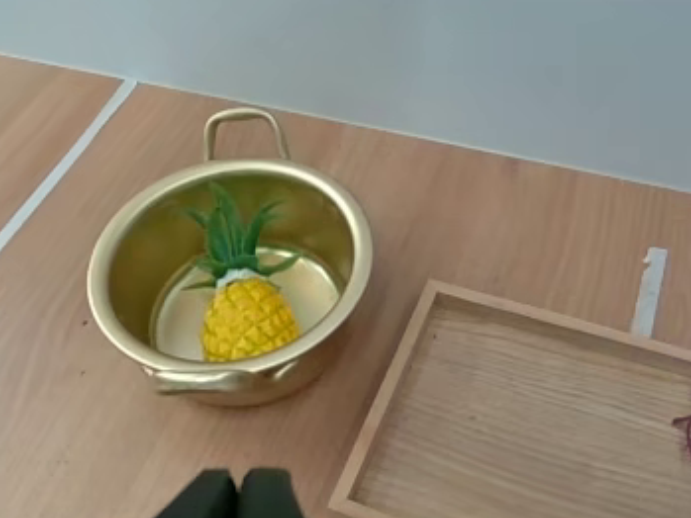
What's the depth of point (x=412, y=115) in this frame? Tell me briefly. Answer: Around 23.2 in.
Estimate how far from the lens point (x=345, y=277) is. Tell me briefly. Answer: 18.6 in.
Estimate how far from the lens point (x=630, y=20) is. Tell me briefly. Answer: Depth: 18.2 in.
